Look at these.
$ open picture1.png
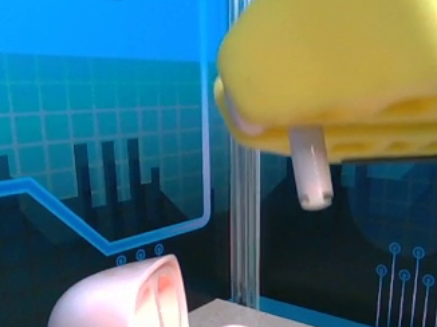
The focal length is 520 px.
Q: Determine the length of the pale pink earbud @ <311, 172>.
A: I make the pale pink earbud @ <311, 172> about 1.4 centimetres.
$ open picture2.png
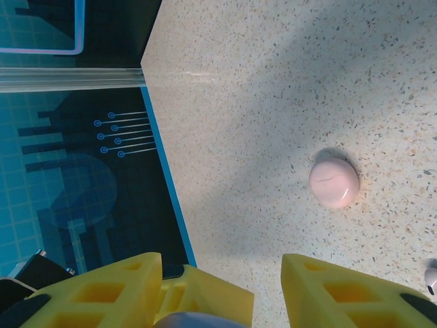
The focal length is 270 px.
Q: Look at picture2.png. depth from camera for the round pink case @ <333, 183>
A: Roughly 25.0 centimetres from the viewpoint.
